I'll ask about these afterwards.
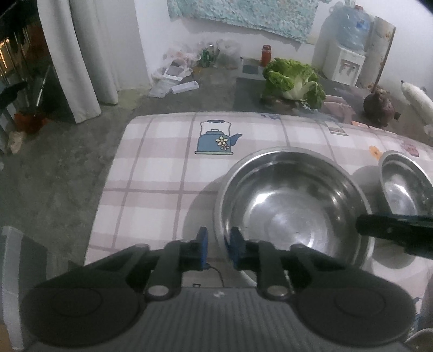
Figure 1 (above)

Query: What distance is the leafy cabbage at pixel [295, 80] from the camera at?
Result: Roughly 40 centimeters
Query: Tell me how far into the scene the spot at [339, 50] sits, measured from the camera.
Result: Roughly 116 centimeters
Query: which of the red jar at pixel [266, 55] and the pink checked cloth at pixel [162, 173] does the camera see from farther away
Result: The red jar
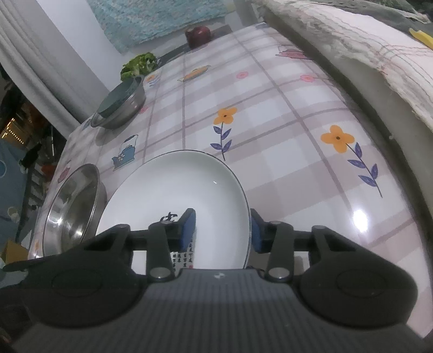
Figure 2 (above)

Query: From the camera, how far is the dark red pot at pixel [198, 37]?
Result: Roughly 59 centimeters
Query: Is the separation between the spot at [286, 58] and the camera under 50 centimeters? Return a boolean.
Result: True
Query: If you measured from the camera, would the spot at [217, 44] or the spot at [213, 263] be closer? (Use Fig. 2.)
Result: The spot at [213, 263]
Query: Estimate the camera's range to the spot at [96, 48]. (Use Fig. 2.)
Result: Roughly 145 centimeters
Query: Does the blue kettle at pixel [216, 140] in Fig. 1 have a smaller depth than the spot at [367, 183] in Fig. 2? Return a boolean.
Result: False
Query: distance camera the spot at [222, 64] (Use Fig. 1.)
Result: Roughly 144 centimeters
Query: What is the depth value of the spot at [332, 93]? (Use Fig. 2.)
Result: Roughly 22 centimeters
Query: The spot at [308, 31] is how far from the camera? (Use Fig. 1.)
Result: Roughly 125 centimeters
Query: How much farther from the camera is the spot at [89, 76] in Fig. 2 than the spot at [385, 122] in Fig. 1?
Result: 102 centimeters
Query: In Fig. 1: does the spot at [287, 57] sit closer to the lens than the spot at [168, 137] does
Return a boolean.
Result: False
